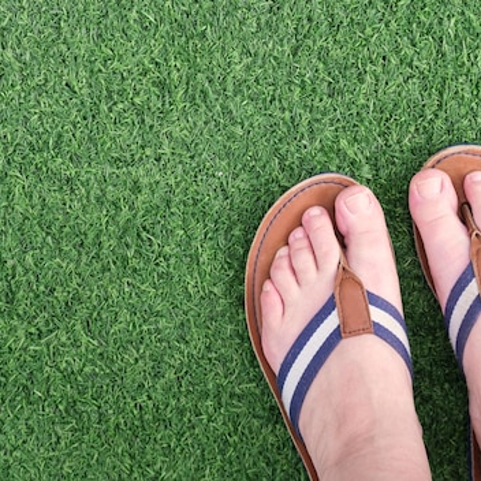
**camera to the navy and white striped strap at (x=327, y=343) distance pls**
The depth is 71.4 centimetres.

